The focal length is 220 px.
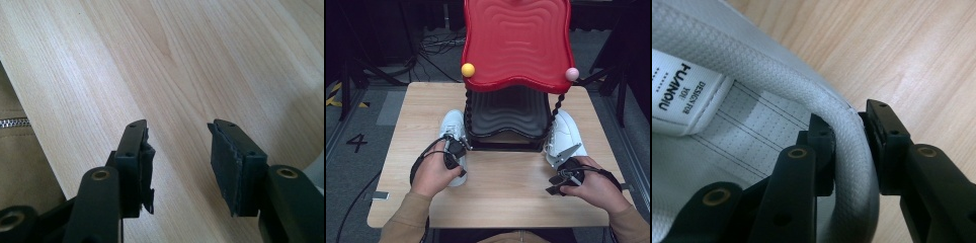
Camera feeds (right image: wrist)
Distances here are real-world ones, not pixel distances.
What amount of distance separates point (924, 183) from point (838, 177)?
0.031 metres

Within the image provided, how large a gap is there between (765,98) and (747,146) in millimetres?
36

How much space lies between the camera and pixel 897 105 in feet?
0.518

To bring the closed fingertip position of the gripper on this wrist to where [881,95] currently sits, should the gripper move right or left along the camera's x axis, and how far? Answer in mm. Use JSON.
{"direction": "right", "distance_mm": 35}

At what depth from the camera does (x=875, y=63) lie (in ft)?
0.511

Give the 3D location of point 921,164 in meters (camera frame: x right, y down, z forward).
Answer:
(0.034, 0.014, 0.067)

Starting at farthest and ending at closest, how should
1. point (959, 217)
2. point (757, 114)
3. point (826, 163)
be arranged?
point (757, 114), point (826, 163), point (959, 217)

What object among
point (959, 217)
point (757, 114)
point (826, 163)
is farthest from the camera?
point (757, 114)

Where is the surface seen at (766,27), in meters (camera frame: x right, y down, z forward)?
(-0.031, -0.063, 0.152)

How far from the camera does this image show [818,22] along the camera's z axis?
0.153 m

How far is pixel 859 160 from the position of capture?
81 mm

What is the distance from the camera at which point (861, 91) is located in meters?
0.156

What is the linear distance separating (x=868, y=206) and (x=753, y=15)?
14.0 cm

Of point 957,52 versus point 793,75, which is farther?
point 957,52

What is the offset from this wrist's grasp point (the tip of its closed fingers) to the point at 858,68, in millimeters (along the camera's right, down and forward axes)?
(17, -34, 49)

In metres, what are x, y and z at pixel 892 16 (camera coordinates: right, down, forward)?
(0.057, -0.076, 0.154)

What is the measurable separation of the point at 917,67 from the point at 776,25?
106mm

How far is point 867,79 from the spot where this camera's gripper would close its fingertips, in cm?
6.1

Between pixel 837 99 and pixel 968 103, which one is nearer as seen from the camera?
pixel 837 99

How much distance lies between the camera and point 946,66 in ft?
0.518

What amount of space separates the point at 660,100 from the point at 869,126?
11.3cm

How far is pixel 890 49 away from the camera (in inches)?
6.12

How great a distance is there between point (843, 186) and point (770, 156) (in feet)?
0.303

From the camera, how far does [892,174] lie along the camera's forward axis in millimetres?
81

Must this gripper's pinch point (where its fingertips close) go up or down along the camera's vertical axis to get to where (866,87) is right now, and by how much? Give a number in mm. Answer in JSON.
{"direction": "up", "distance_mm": 20}

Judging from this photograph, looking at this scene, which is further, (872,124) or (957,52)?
(957,52)

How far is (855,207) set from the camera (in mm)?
74
